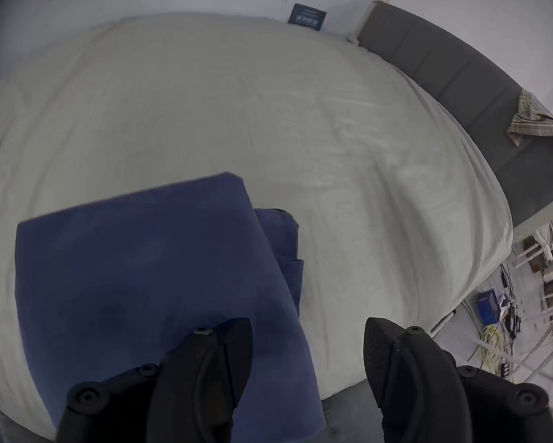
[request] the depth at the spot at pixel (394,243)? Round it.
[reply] 22 cm.
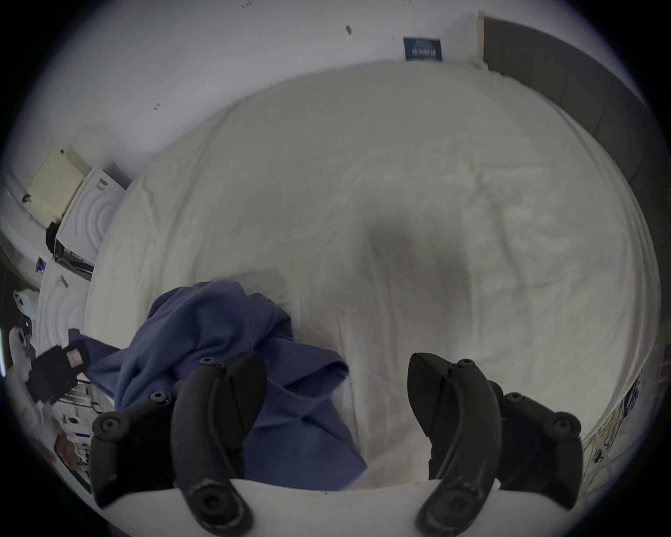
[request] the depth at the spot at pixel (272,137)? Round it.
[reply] 32 cm.
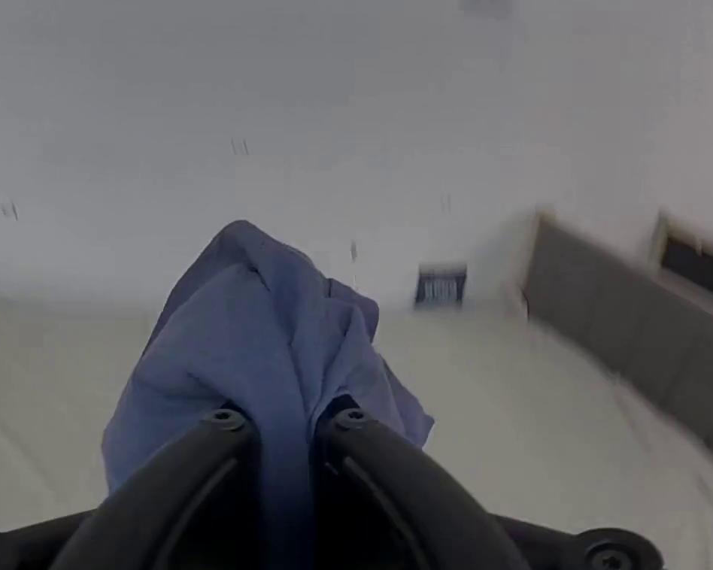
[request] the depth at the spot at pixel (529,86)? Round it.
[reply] 115 cm.
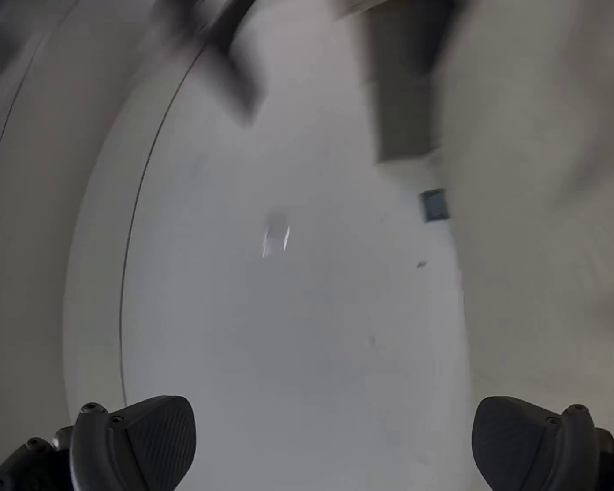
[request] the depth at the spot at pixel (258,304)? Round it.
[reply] 142 cm.
